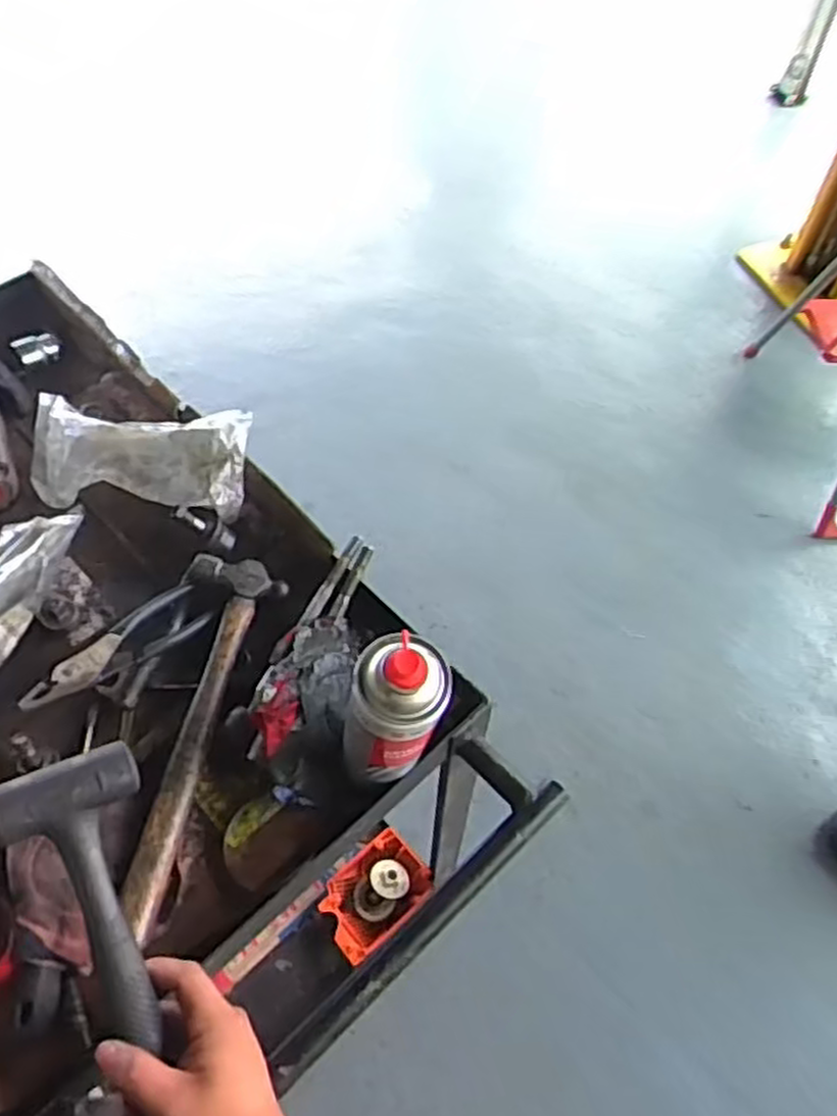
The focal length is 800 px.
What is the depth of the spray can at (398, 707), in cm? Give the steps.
Endpoints: (425, 641), (352, 777)
Physical size ≈ 11.2 cm
Size in the image = √((425 - 352)² + (777 - 641)²) = 154 px
Distance from the camera = focal length × physical size / size in the image = 800 × 11.2 / 154 = 58.2 cm
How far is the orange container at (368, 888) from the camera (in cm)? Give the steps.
Endpoints: (333, 941), (421, 857)
Physical size ≈ 19.7 cm
Size in the image = √((421 - 333)² + (941 - 857)²) = 122 px
Distance from the camera = focal length × physical size / size in the image = 800 × 19.7 / 122 = 129.2 cm
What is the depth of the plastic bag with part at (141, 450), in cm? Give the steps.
Endpoints: (32, 450), (244, 469)
Physical size ≈ 21.8 cm
Size in the image = √((244 - 32)² + (469 - 450)²) = 213 px
Distance from the camera = focal length × physical size / size in the image = 800 × 21.8 / 213 = 81.9 cm
